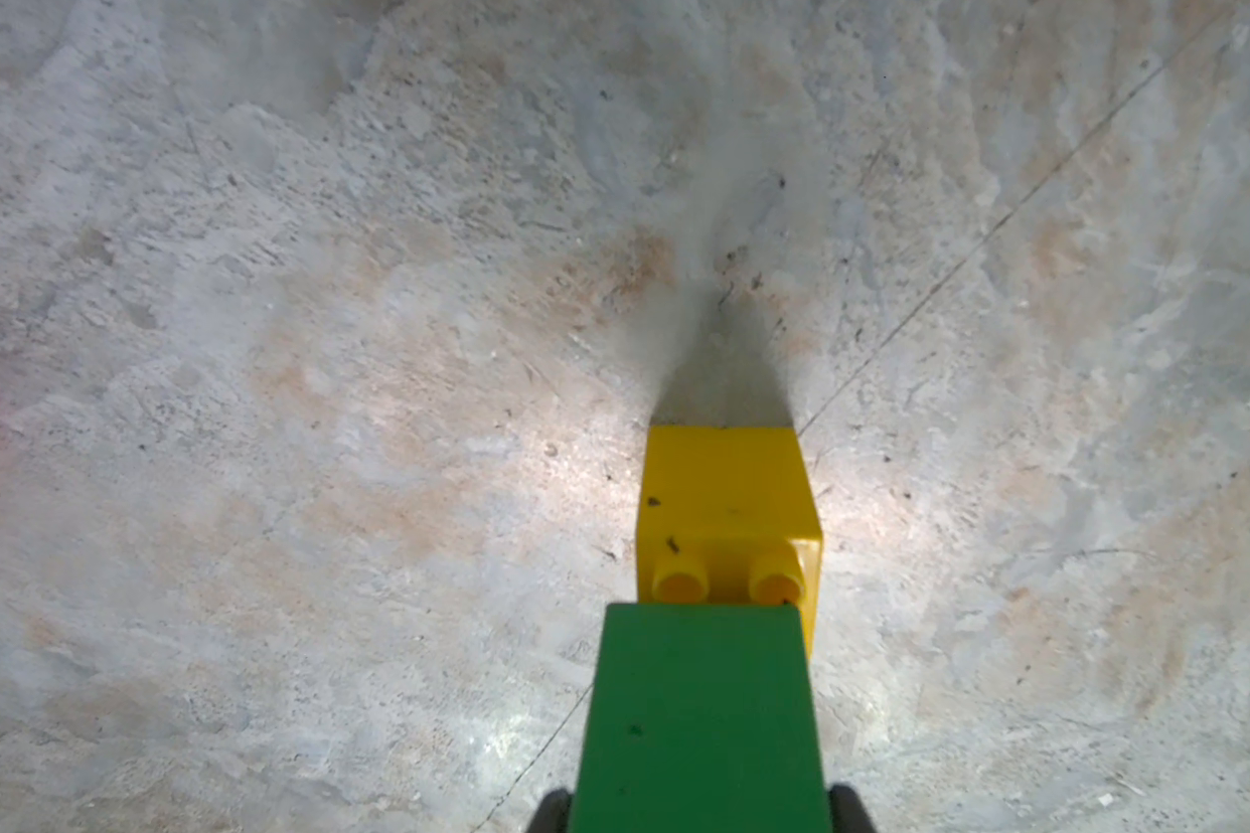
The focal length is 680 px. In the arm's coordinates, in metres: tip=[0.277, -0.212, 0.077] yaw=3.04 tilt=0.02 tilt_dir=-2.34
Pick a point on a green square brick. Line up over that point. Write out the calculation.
Green square brick: pixel (700, 725)
Where the gripper would land: (700, 814)
Gap right in the image ~ 0.000 m
Gap up in the image ~ 0.012 m
Image right, in the arm's axes = (cos(yaw), sin(yaw)) = (cos(3.04), sin(3.04)) = (-0.995, 0.101)
Image up, in the arm's axes = (-sin(yaw), cos(yaw)) = (-0.101, -0.995)
Move = gap right * image right + gap up * image up = 0.000 * (-0.995, 0.101) + 0.012 * (-0.101, -0.995) = (-0.001, -0.012) m
New position = tip + move = (0.277, -0.212) + (-0.001, -0.012) = (0.276, -0.224) m
Distance to move = sqrt((-0.001)**2 + (-0.012)**2) = 0.012 m
Already lined up (within 0.02 m)? 0.012 < 0.02, so yes
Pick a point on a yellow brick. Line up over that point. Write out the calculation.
Yellow brick: pixel (722, 502)
Where the gripper would land: (700, 814)
Gap right in the image ~ 0.004 m
Gap up in the image ~ 0.020 m
Image right, in the arm's axes = (cos(yaw), sin(yaw)) = (cos(3.04), sin(3.04)) = (-0.995, 0.101)
Image up, in the arm's axes = (-sin(yaw), cos(yaw)) = (-0.101, -0.995)
Move = gap right * image right + gap up * image up = 0.004 * (-0.995, 0.101) + 0.020 * (-0.101, -0.995) = (-0.006, -0.019) m
New position = tip + move = (0.277, -0.212) + (-0.006, -0.019) = (0.271, -0.231) m
Distance to move = sqrt((-0.006)**2 + (-0.019)**2) = 0.01992 m
Already lined up (within 0.02 m)? 0.01992 < 0.02, so yes
